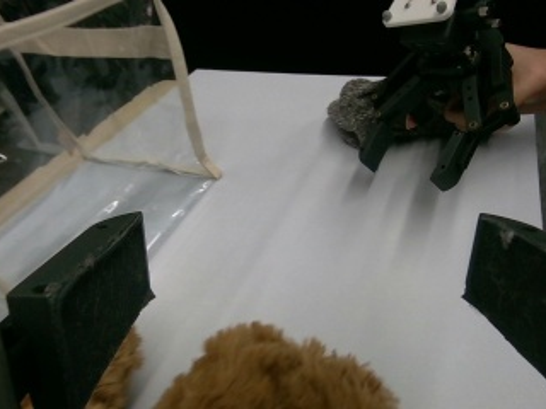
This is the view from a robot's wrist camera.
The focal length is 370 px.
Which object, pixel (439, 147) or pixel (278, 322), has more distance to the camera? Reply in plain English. pixel (439, 147)
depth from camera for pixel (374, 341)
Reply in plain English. Depth: 0.250 m.
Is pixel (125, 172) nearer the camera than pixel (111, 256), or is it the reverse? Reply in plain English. The nearer one is pixel (111, 256).
